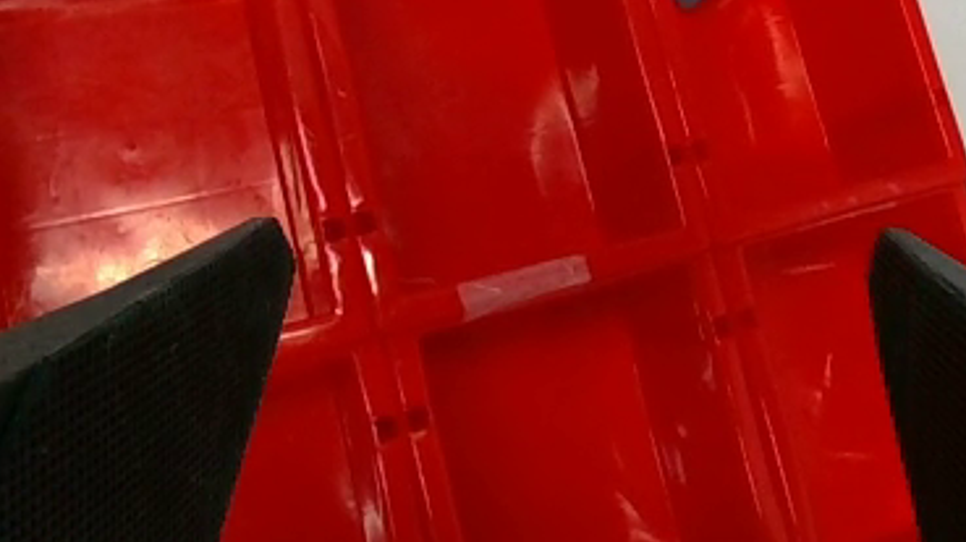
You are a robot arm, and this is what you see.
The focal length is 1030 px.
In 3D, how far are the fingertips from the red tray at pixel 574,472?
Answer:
About 28.6 cm.
